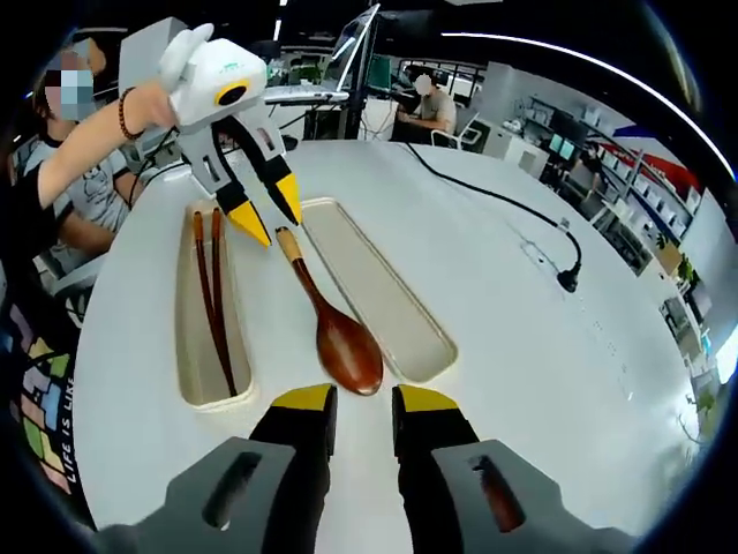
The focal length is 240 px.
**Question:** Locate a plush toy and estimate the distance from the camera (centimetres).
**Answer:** plush toy not visible

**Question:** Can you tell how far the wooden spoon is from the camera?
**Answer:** 16.6 centimeters

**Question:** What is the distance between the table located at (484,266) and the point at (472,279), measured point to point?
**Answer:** 3.7 centimeters

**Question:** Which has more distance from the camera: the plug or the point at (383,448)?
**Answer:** the plug

